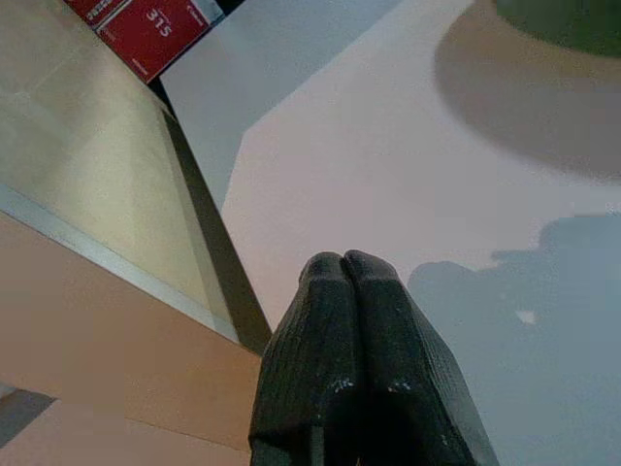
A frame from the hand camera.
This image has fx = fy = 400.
The estimated depth of point <486, 280> from the camera is 6.4 inches.
The 3D distance between point <227, 192> and point <204, 273> comes to 2.7 inches.
For point <461, 318> versus point <389, 305>, closer to the camera is point <389, 305>.
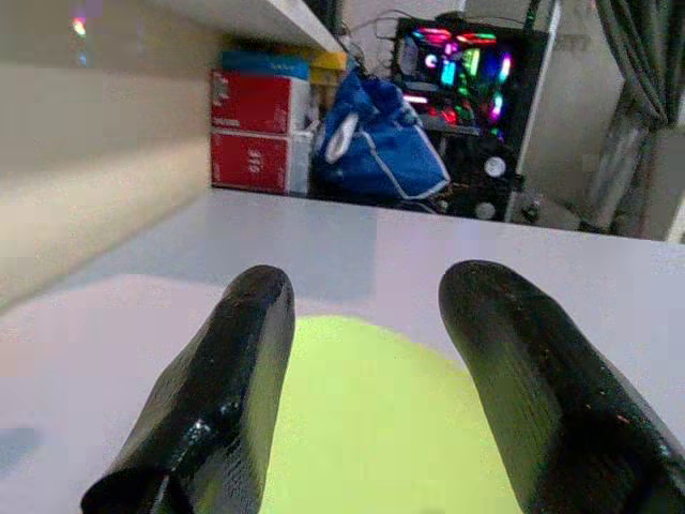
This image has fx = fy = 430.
The estimated depth of point <325, 53> from the camera is 36.7 inches.
The 3D distance between point <59, 296> and point <130, 344> comes to 4.6 inches.
For point <309, 198> versus point <59, 296>, closer to the camera is point <59, 296>.
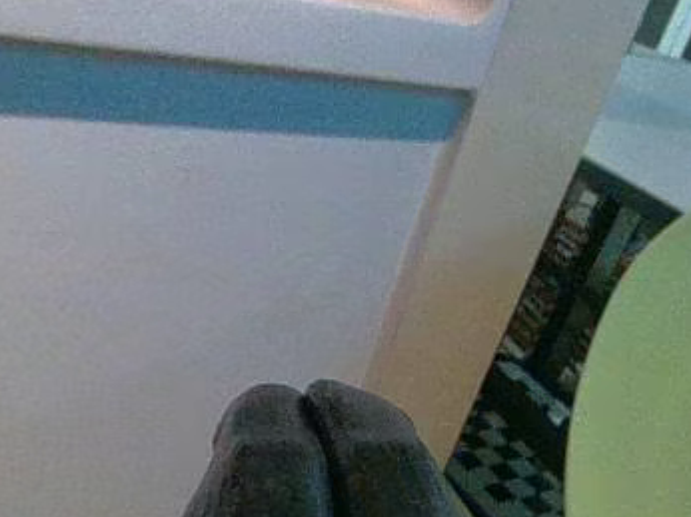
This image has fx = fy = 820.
The estimated depth of point <164, 14> from the camera is 15.3 inches.
The 3D distance between point <356, 138> and point <160, 342> comes to 6.7 inches.
For point <212, 56> versus point <160, 342>, closer to the camera is point <212, 56>.
